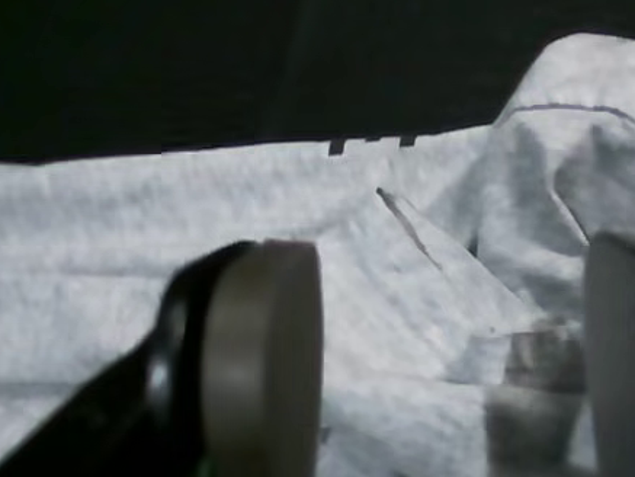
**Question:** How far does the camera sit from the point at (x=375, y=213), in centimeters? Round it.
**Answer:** I'd estimate 29 centimeters.

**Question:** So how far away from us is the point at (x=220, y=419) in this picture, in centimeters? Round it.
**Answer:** Its depth is about 8 centimeters.

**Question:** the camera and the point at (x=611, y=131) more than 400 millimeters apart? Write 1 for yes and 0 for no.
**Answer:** 0

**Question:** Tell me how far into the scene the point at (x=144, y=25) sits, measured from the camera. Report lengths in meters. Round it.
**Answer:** Close to 0.37 meters.

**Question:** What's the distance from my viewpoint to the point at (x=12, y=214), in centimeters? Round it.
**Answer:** I'd say 35 centimeters.

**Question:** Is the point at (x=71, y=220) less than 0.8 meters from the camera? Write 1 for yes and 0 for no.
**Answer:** 1

